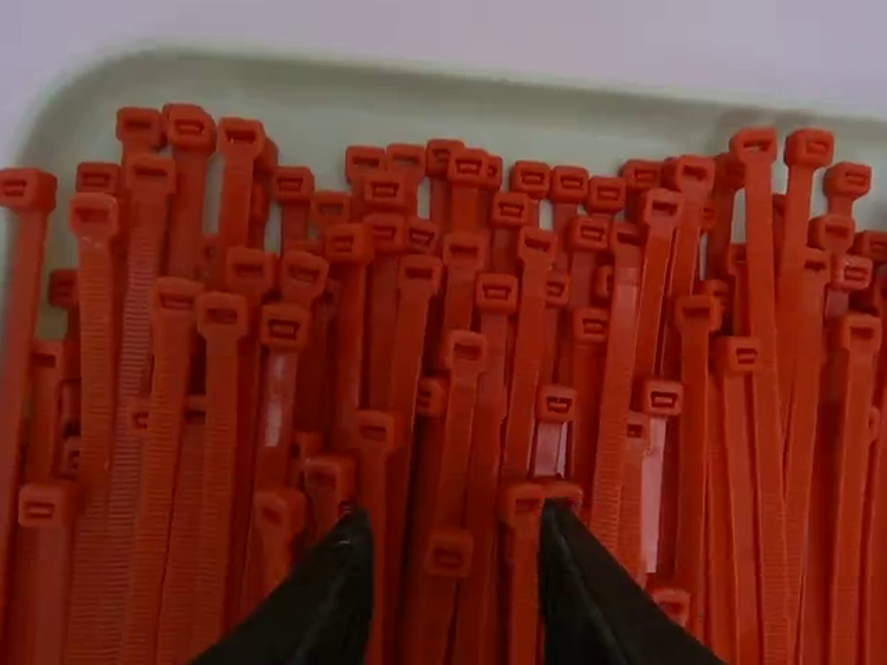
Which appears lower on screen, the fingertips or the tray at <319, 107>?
In the photo, the fingertips appear lower than the tray at <319, 107>.

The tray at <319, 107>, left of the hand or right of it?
Looks like left.

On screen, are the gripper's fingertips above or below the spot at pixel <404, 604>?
The gripper's fingertips appear above the spot at pixel <404, 604> in the image.

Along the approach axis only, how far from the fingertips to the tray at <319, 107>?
Looks like 7 centimeters.

